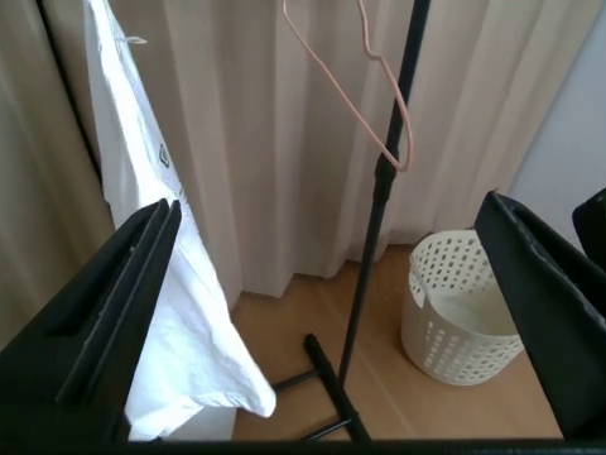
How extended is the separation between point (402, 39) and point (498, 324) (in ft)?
2.952

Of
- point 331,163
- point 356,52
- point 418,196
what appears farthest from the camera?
point 418,196

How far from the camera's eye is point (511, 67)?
3.824 feet

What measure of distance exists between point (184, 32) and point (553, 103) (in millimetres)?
1239

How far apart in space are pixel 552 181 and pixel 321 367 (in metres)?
1.045

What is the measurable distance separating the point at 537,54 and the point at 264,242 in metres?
0.946

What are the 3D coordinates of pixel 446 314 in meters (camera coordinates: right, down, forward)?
(0.483, 0.291, 1.395)

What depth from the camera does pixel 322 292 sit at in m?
1.464

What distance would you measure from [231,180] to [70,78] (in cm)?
44.9

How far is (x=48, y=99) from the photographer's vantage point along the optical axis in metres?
0.704

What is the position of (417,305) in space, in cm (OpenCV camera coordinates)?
(29.6, 20.1, 107.5)

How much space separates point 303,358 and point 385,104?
0.780 metres

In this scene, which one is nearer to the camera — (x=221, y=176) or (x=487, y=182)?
(x=221, y=176)

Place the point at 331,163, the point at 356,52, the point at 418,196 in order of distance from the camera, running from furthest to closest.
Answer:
1. the point at 418,196
2. the point at 331,163
3. the point at 356,52

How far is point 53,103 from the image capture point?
70.8 centimetres

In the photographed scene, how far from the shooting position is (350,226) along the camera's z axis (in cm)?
134.7

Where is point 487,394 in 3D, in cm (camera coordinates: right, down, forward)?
(54.2, 49.0, 120.8)

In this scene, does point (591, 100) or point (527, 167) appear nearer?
point (591, 100)

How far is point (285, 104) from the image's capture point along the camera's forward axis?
3.083 ft

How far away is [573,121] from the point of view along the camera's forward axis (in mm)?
1347

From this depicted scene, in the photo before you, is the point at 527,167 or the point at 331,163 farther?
the point at 527,167

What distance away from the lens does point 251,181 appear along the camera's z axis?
1072 millimetres

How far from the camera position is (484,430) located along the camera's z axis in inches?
44.71
